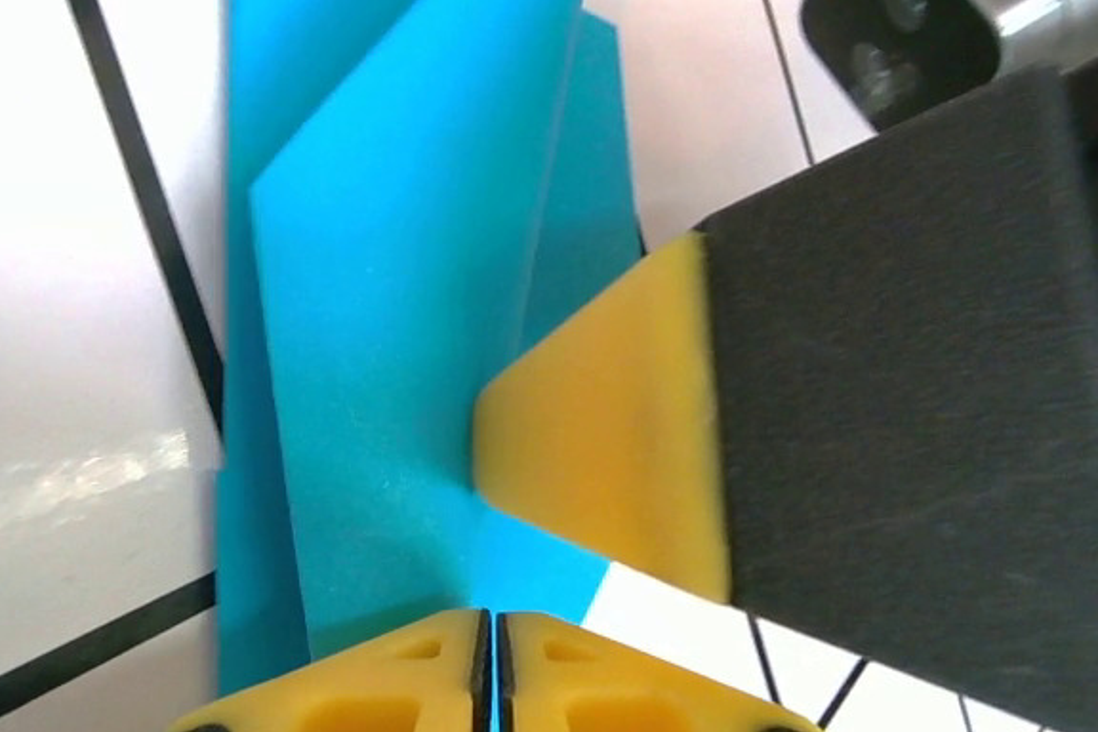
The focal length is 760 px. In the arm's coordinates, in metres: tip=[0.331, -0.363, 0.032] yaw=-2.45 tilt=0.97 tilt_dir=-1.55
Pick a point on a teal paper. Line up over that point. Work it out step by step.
Teal paper: pixel (397, 212)
Where the gripper would land: (495, 645)
Error right in the picture ≈ -0.007 m
Error up in the picture ≈ 0.060 m
Picture right, in the arm's axes = (cos(yaw), sin(yaw)) = (cos(-2.45), sin(-2.45)) = (-0.770, -0.638)
Picture up, in the arm's axes = (-sin(yaw), cos(yaw)) = (0.638, -0.770)
Move = error right · picture right + error up · picture up = -0.007 · (-0.770, -0.638) + 0.060 · (0.638, -0.770) = (0.044, -0.042) m
Target = tip + move = (0.331, -0.363) + (0.044, -0.042) = (0.375, -0.405) m
Distance to move = √(0.044² + (-0.042)²) = 0.061 m
Lined up before the move (within 0.02 m)? 0.061 ≥ 0.02, so no
